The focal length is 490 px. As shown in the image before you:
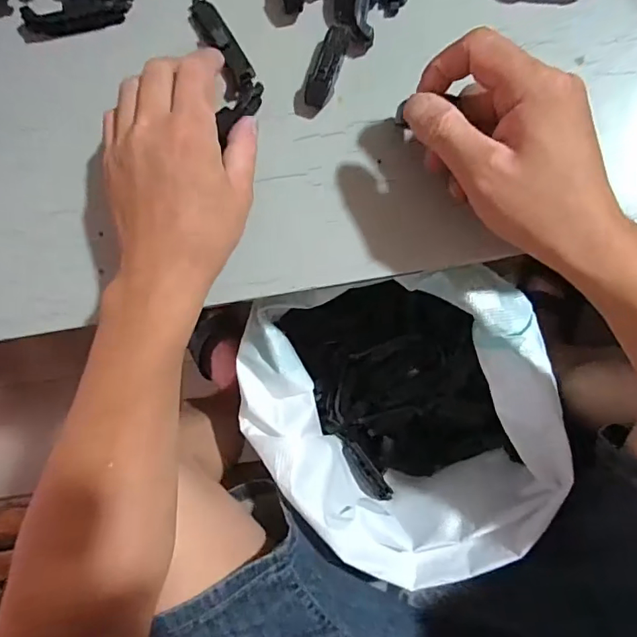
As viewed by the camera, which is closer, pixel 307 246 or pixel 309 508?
pixel 307 246

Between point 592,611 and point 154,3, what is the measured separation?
56.8 centimetres

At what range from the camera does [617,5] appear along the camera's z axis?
313mm

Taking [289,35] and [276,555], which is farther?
[276,555]

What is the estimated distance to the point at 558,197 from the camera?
0.783 ft

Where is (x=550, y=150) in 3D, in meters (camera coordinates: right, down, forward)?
(0.114, -0.082, 0.236)

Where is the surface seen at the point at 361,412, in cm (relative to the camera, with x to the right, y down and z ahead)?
(4.5, 9.9, 51.0)

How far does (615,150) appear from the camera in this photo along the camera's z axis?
13.05 inches

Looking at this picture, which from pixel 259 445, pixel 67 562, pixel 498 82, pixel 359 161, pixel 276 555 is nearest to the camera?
pixel 498 82

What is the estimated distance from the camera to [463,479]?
52.2 cm

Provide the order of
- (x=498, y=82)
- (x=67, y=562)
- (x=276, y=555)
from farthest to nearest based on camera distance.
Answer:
(x=276, y=555) > (x=67, y=562) > (x=498, y=82)

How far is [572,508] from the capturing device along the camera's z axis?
41.2 centimetres

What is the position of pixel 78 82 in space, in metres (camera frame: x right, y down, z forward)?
(-0.178, -0.175, 0.359)

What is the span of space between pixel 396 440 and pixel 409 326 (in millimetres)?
123

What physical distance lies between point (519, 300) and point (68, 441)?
35.8 centimetres

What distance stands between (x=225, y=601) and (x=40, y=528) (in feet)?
0.53

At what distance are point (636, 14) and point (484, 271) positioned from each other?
0.20 m

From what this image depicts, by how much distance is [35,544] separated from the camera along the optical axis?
28.5 centimetres

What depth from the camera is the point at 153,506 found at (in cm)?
30.9

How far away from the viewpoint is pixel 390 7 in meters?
0.32

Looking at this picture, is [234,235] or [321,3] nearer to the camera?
[234,235]

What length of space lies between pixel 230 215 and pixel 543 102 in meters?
0.18

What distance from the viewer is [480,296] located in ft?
1.31
